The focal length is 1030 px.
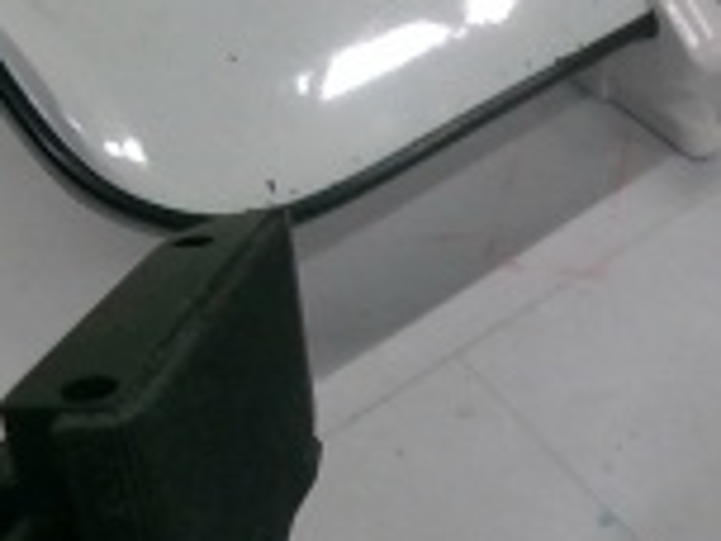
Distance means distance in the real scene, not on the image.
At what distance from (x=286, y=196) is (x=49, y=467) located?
0.096 metres

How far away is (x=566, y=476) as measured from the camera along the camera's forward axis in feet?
0.553

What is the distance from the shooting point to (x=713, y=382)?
0.177m

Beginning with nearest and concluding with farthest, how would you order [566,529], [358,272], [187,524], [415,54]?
[187,524], [566,529], [415,54], [358,272]

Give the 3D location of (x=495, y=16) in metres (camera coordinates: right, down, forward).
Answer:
(0.025, -0.045, 0.187)

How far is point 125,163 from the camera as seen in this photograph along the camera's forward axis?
0.167 m

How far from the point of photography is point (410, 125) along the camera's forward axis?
0.181 m

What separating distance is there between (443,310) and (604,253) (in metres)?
0.034

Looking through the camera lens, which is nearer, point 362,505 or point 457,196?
point 362,505

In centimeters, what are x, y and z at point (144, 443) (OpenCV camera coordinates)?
(-1.5, 1.3, 8.0)

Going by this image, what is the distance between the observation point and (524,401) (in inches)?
7.08

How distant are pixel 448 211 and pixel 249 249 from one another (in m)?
0.111

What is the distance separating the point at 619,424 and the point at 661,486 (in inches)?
0.55

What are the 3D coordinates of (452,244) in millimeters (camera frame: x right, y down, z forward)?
(19, -5, 207)

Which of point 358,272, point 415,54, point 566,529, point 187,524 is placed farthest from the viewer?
point 358,272

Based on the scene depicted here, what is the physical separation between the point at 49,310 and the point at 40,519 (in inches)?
5.10

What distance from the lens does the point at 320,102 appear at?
0.177 meters

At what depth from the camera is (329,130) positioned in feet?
0.580

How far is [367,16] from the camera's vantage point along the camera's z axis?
0.181m

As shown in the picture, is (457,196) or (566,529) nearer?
(566,529)

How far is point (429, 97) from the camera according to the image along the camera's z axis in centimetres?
18.2

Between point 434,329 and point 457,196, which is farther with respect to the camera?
point 457,196

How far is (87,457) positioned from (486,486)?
0.331 feet
